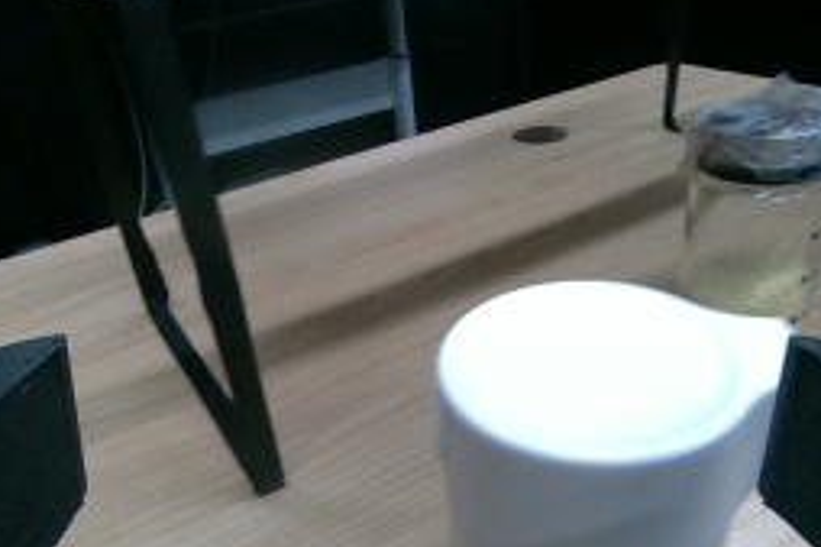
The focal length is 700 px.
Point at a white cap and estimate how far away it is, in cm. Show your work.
Pixel: (609, 383)
Endpoints: (444, 423), (746, 491)
Span in pixels = sqrt((746 - 444)**2 + (491 - 423)**2) = 310 px
Actual span ~ 5.8 cm
Distance = focal length * actual span / span in pixels = 700 * 5.8 / 310 = 13.1 cm
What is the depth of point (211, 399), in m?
0.352
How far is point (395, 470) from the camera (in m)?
0.299
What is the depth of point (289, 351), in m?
0.385
